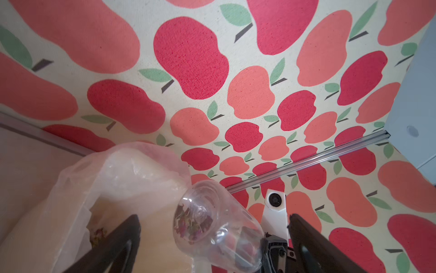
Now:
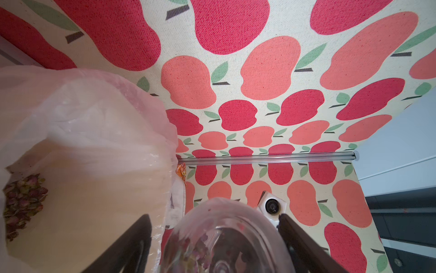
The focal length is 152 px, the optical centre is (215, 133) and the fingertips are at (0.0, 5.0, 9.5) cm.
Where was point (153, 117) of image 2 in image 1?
[165, 160]
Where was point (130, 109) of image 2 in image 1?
[148, 159]
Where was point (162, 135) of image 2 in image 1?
[176, 171]
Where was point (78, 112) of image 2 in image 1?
[117, 171]
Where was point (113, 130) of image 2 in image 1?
[139, 175]
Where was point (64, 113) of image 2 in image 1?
[110, 174]
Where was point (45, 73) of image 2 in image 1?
[98, 155]
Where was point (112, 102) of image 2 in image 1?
[135, 158]
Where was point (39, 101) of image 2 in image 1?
[98, 171]
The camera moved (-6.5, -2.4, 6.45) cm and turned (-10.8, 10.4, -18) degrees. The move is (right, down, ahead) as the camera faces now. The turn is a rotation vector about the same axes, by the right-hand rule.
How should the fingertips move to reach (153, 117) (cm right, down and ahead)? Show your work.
In image 1: (165, 160)
Lens distortion: small
Corrected for the turn = (165, 160) rotated by (10.8, -10.4, 18) degrees = (131, 110)
Shift in x = 131 - 153 = -22 px
Pixels from centre = 131 - 215 = -84 px
Depth = (focal length · move right - pixels from centre · move ahead) / shift = (152 · (-6.5) - (-84) · 6.45) / (-22) = (-988 - (-541.8)) / (-22) = -446.2 / (-22) = 20.3 cm
Right of the camera ≈ -8.2 cm
Down from the camera ≈ -2.0 cm
From the fingertips = (right, down, depth) - fingertips = (-8.2, -2.0, 20.3) - (0.0, 5.0, 9.5) = (-8.2, -7.0, 10.8) cm
Would closing now pinch that exact spot? no
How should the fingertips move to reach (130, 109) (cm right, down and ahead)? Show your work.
In image 1: (148, 159)
Lens distortion: small
Corrected for the turn = (148, 159) rotated by (10.8, -10.4, 18) degrees = (111, 103)
Shift in x = 111 - 130 = -19 px
Pixels from centre = 111 - 215 = -104 px
Depth = (focal length · move right - pixels from centre · move ahead) / shift = (152 · (-6.5) - (-104) · 6.45) / (-19) = (-988 - (-670.8)) / (-19) = -317.2 / (-19) = 16.7 cm
Right of the camera ≈ -9.2 cm
Down from the camera ≈ -2.5 cm
From the fingertips = (right, down, depth) - fingertips = (-9.2, -2.5, 16.7) - (0.0, 5.0, 9.5) = (-9.2, -7.5, 7.2) cm
Would closing now pinch that exact spot? no
